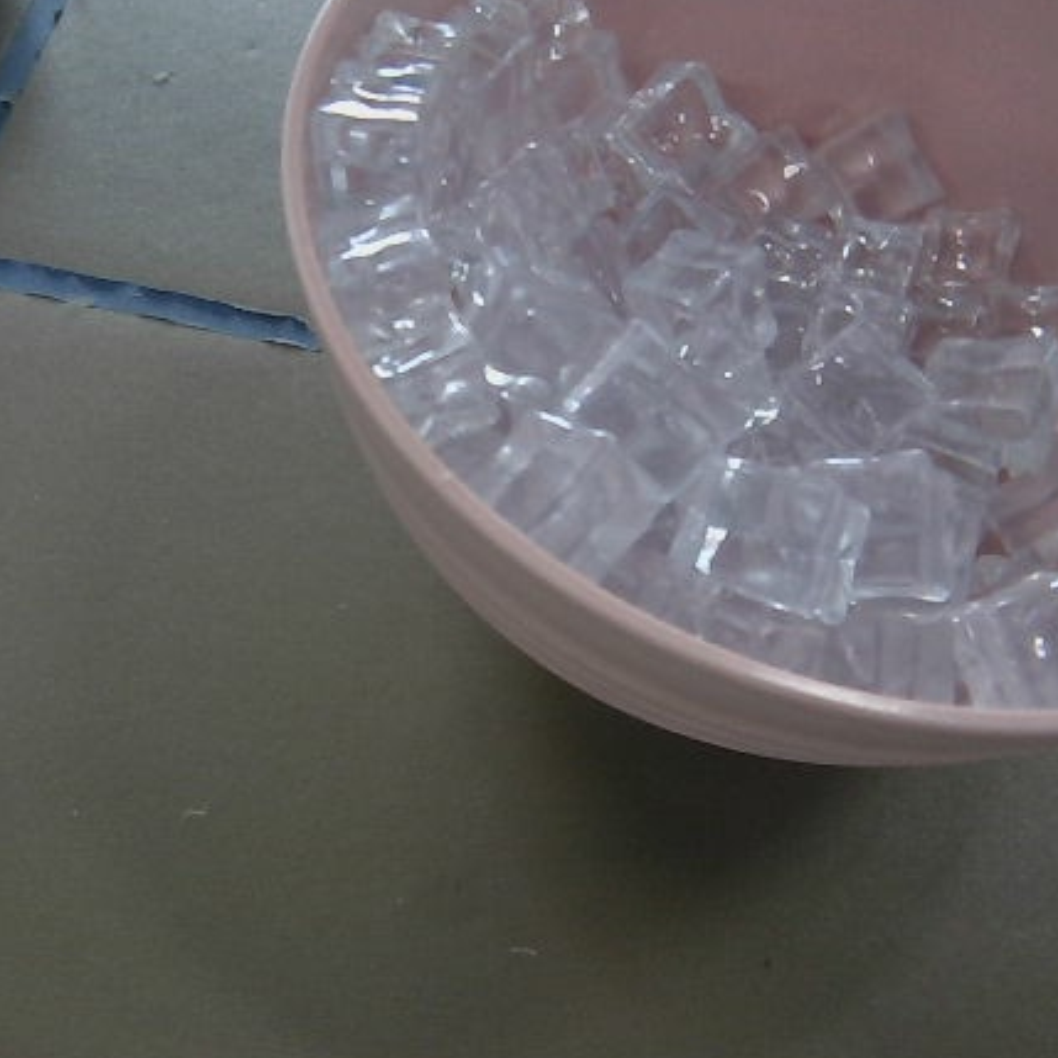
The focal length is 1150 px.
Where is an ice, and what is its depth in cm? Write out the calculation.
Pixel: (879, 161)
Opposite edges: (857, 125), (903, 218)
Apparent size = sqrt((903 - 857)**2 + (218 - 125)**2) = 104 px
Real size ~ 2.4 cm
Depth = focal length * real size / apparent size = 1150 * 2.4 / 104 = 26.5 cm
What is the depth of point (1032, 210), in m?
0.26
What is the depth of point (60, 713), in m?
0.24
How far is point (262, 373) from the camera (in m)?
0.29
